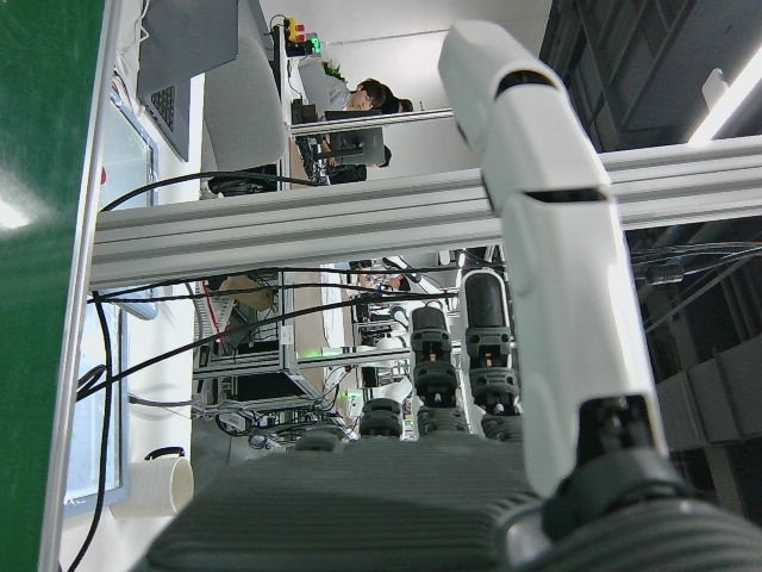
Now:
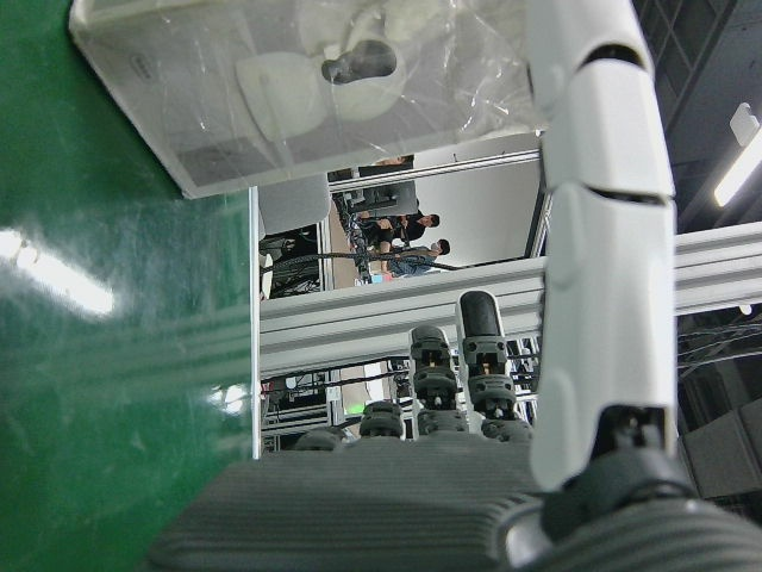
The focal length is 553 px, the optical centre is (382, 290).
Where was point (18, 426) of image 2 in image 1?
out of view
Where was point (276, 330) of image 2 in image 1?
[155, 235]
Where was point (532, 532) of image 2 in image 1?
on the gripper
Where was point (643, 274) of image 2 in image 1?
moved
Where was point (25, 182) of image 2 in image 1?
out of view
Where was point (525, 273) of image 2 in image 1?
[410, 187]
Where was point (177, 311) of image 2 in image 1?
out of view
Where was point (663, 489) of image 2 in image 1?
on the gripper
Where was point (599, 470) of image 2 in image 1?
on the gripper
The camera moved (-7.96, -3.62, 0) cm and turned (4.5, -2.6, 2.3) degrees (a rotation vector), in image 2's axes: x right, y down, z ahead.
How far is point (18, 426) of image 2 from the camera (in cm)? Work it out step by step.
Match in image 1: out of view, so can't triangulate
Depth by eye: about 12.0 cm
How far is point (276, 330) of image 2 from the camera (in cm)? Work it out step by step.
Match in image 1: (155, 235)
Lens distortion: small
Corrected for the turn = (155, 235) rotated by (-4.5, 2.6, -2.3) degrees = (184, 288)
Shift in x = 184 - 276 = -92 px
Pixels from centre = 184 - 382 = -198 px
Depth = (focal length * move right - pixels from centre * move ahead) / shift = (553 * (-7.96) - (-198) * 0) / (-92) = (-4401.88 - 0) / (-92) = -4401.88 / (-92) = 47.8 cm
